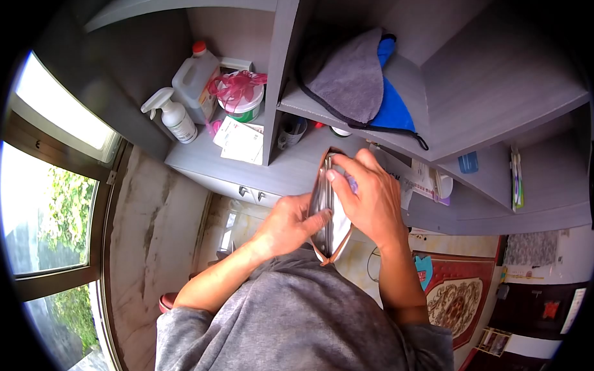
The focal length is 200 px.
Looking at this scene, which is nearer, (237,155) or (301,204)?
(301,204)

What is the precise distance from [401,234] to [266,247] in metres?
0.181

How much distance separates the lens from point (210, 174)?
0.542m

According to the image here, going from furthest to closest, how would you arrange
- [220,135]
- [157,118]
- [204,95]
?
[220,135] > [204,95] > [157,118]

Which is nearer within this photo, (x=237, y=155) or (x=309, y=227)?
(x=309, y=227)

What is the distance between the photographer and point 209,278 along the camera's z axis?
262 millimetres

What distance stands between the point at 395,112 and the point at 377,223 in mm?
179

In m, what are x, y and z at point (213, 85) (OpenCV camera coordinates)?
(-0.223, -0.264, 0.441)

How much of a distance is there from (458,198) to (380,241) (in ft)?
2.322

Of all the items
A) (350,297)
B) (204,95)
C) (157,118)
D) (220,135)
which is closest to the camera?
(350,297)

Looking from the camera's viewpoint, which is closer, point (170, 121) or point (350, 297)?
point (350, 297)

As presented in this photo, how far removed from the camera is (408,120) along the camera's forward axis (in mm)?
269

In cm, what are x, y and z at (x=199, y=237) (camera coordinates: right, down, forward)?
(-62.2, 32.9, 112.4)

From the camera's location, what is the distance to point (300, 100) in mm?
256

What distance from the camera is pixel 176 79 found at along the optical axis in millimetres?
342

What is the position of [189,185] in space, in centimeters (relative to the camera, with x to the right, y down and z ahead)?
(-52.0, -0.2, 85.3)

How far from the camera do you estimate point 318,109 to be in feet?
0.843

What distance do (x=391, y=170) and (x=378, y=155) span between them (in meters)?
0.073

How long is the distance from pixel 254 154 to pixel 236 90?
20.1cm

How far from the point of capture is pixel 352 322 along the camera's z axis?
0.202m

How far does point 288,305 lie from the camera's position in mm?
229

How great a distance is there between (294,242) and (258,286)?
0.088 m

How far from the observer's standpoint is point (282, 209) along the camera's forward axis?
0.851ft
